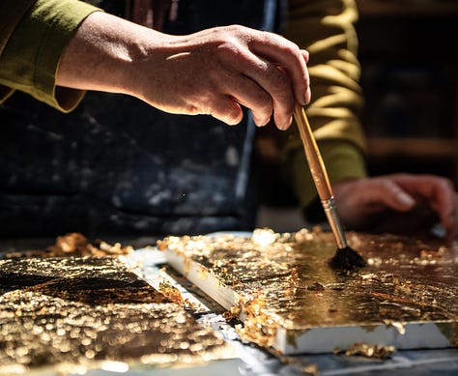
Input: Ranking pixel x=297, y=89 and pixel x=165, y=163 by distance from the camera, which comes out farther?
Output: Pixel x=165, y=163 is the farther one.
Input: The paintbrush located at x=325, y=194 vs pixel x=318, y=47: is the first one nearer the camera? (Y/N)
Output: Y
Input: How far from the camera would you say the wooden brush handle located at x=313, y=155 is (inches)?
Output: Roughly 34.8 inches.
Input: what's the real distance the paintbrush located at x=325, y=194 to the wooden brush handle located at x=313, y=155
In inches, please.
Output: approx 1.6 inches
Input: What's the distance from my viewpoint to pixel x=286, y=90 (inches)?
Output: About 32.9 inches from the camera.
